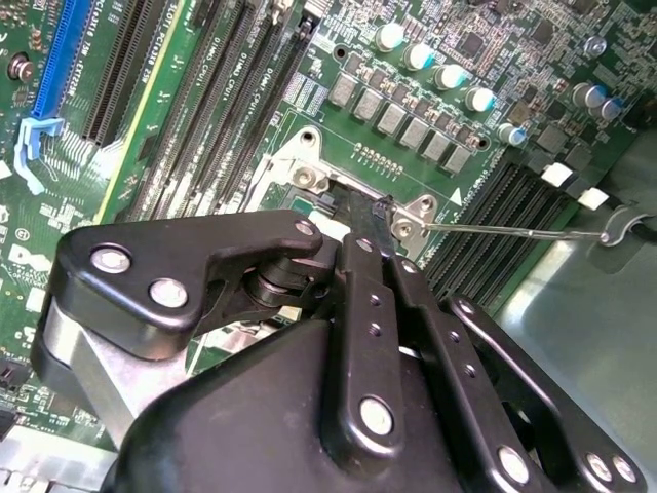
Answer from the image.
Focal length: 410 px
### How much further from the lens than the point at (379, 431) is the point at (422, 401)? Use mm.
21 mm.

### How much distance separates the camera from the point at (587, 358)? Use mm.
152 mm.

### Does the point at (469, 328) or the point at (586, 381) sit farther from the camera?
The point at (586, 381).

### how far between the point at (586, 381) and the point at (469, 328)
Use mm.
76 mm.

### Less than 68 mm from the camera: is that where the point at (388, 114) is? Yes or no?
No.

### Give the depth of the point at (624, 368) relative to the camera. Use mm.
141 mm.

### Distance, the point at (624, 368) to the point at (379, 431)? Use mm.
127 mm.

